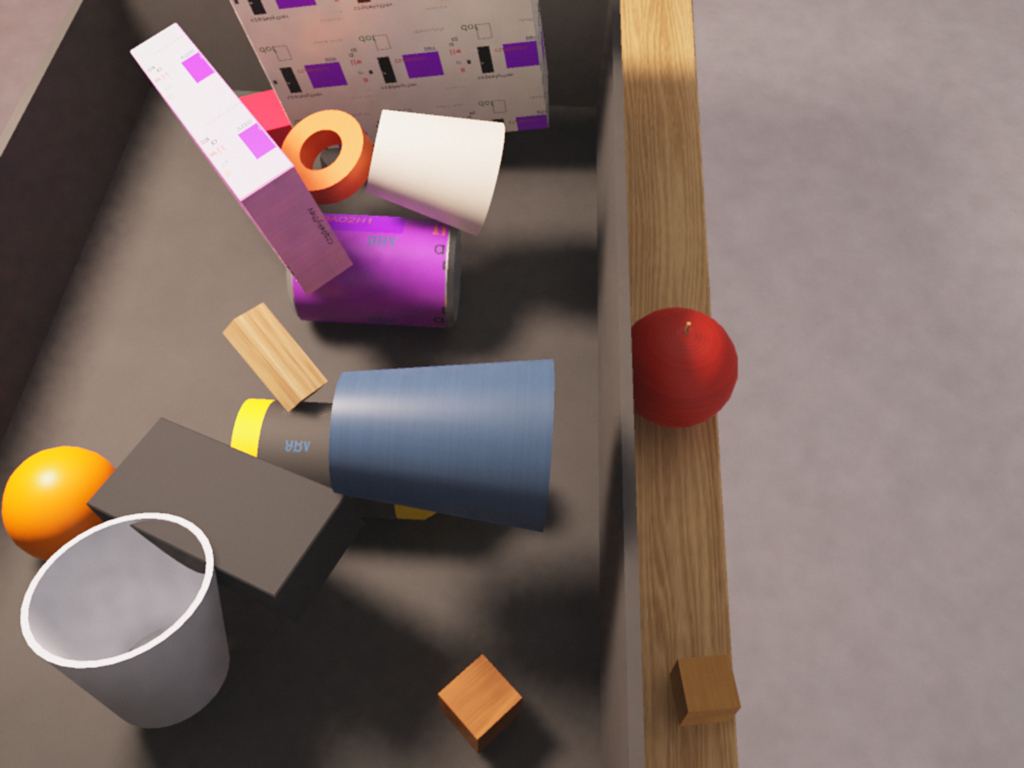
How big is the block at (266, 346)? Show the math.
Physical span ≈ 6.0 cm
Opposite edges: (241, 316), (308, 397)
Apparent span = √((308 - 241)² + (397 - 316)²) = 105 px
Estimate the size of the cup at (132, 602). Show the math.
Physical span ≈ 10.5 cm
Opposite edges: (61, 548), (226, 674)
Apparent span = √((226 - 61)² + (674 - 548)²) = 208 px
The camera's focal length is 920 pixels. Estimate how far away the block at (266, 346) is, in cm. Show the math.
Depth = focal length × physical span / apparent span = 920 × 6.0 / 105 = 52.6 cm
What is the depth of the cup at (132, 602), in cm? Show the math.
Depth = focal length × physical span / apparent span = 920 × 10.5 / 208 = 46.4 cm
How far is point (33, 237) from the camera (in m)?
0.622
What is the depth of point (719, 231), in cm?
171.2
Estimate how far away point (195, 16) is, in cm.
74.0
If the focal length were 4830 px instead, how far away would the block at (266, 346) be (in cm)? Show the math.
Depth = focal length × physical span / apparent span = 4830 × 6.0 / 105 = 276.0 cm
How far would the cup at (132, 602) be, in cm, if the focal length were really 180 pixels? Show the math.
Depth = focal length × physical span / apparent span = 180 × 10.5 / 208 = 9.1 cm
